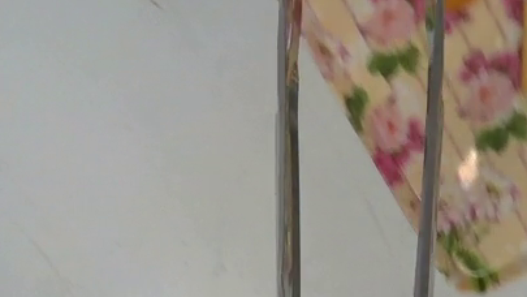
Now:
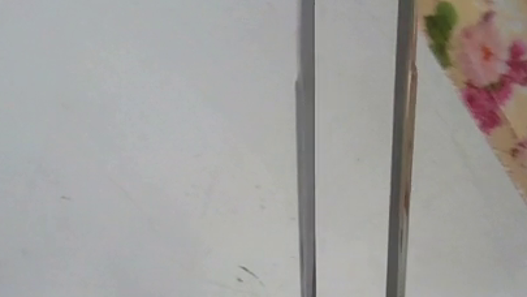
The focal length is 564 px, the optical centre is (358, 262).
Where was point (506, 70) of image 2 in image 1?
[406, 140]
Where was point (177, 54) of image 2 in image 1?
[122, 121]
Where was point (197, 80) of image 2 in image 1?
[138, 144]
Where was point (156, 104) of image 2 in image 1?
[93, 167]
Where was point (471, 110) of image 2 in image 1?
[380, 170]
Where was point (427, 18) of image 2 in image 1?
[346, 99]
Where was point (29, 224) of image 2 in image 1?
out of view
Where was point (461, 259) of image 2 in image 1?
out of view
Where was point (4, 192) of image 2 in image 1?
out of view
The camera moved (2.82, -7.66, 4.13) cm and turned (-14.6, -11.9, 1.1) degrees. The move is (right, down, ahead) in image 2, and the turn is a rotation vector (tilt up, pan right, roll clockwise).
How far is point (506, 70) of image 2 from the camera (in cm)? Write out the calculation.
In image 1: (406, 140)
Lens distortion: small
With the camera's turn undone = (406, 140) rotated by (14.6, 11.9, -1.1) degrees = (535, -35)
Shift in y = -35 - 70 = -105 px
Pixels from centre = -35 - 262 = -297 px
Depth = (focal length * move down - pixels from centre * move ahead) / shift = (564 * (-7.66) - (-297) * 4.13) / (-105) = (-4320.24 - (-1226.61)) / (-105) = -3093.63 / (-105) = 29.5 cm
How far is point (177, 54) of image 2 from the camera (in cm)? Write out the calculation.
In image 1: (122, 121)
Lens distortion: small
With the camera's turn undone = (122, 121) rotated by (14.6, 11.9, -1.1) degrees = (231, -27)
Shift in y = -27 - 54 = -81 px
Pixels from centre = -27 - 262 = -289 px
Depth = (focal length * move down - pixels from centre * move ahead) / shift = (564 * (-7.66) - (-289) * 4.13) / (-81) = (-4320.24 - (-1193.57)) / (-81) = -3126.67 / (-81) = 38.6 cm
